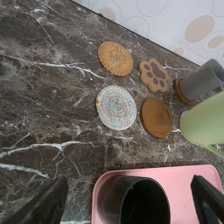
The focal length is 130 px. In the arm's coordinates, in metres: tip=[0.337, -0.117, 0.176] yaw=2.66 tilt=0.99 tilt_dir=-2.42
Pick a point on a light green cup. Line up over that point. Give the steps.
Light green cup: pixel (218, 116)
Spot straight below the gripper: (85, 178)
Gap right in the picture: about 0.163 m
Gap up in the picture: about 0.083 m
Picture right, in the arm's axes = (cos(yaw), sin(yaw)) = (cos(2.66), sin(2.66)) = (-0.886, 0.463)
Picture up, in the arm's axes = (-sin(yaw), cos(yaw)) = (-0.463, -0.886)
Move = gap right * picture right + gap up * picture up = 0.163 * (-0.886, 0.463) + 0.083 * (-0.463, -0.886) = (-0.183, 0.002) m
Target = tip + move = (0.337, -0.117) + (-0.183, 0.002) = (0.154, -0.115) m
Distance to move = sqrt((-0.183)^2 + 0.002^2) = 0.183 m
Lined up before moving (within 0.02 m)? 0.183 >= 0.02, so no
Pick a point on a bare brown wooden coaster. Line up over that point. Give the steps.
Bare brown wooden coaster: pixel (156, 117)
Spot straight below the gripper: (85, 178)
Gap right in the picture: about 0.172 m
Gap up in the picture: about 0.139 m
Picture right, in the arm's axes = (cos(yaw), sin(yaw)) = (cos(2.66), sin(2.66)) = (-0.886, 0.463)
Picture up, in the arm's axes = (-sin(yaw), cos(yaw)) = (-0.463, -0.886)
Move = gap right * picture right + gap up * picture up = 0.172 * (-0.886, 0.463) + 0.139 * (-0.463, -0.886) = (-0.217, -0.044) m
Target = tip + move = (0.337, -0.117) + (-0.217, -0.044) = (0.120, -0.161) m
Distance to move = sqrt((-0.217)^2 + (-0.044)^2) = 0.221 m
Lined up before moving (within 0.02 m)? 0.221 >= 0.02, so no
